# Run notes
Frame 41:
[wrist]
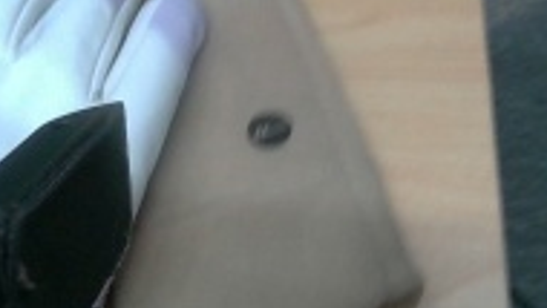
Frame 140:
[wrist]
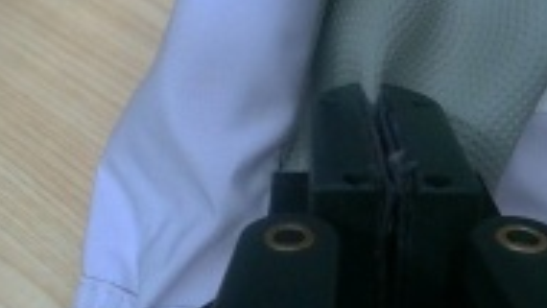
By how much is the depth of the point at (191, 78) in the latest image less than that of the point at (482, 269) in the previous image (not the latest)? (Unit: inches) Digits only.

2.9

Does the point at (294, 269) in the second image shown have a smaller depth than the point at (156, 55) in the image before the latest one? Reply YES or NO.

YES.

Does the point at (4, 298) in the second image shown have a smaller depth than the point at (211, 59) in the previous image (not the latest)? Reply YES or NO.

YES.

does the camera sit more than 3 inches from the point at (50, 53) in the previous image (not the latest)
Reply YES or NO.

YES.

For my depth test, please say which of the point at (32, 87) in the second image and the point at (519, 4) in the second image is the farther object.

point at (32, 87) in the second image

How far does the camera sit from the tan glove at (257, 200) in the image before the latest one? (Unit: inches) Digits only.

7.6

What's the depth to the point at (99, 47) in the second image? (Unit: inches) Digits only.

7.9

